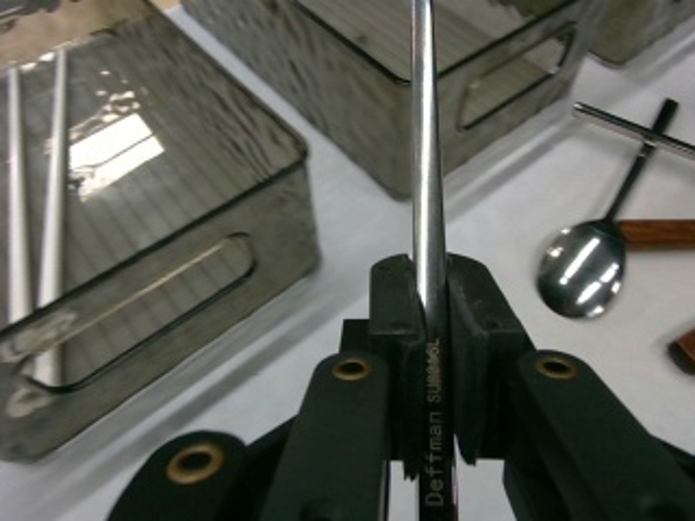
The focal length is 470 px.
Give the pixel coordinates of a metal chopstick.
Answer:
(426, 163)

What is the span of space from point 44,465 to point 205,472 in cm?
17.9

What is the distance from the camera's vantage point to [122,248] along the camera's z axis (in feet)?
0.804

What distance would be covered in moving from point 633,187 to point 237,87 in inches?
8.11

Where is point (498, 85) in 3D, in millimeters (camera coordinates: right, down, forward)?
(97, -112, 293)

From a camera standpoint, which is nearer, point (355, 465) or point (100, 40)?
point (355, 465)

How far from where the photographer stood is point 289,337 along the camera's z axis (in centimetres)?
21.6

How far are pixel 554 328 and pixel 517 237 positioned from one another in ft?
0.170

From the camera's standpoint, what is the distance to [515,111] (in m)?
0.258

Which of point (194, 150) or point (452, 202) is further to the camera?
point (194, 150)

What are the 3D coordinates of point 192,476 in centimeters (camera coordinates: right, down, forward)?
(-1.8, 2.5, 5.6)

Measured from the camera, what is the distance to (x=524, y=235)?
23.7cm

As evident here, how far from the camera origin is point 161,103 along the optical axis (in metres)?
0.301

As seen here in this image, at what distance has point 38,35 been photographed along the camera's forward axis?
0.328 m

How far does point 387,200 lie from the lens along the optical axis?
10.01 inches

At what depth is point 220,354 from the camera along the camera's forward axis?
0.698 feet

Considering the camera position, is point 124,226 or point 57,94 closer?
point 124,226

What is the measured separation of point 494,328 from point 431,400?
1.9cm
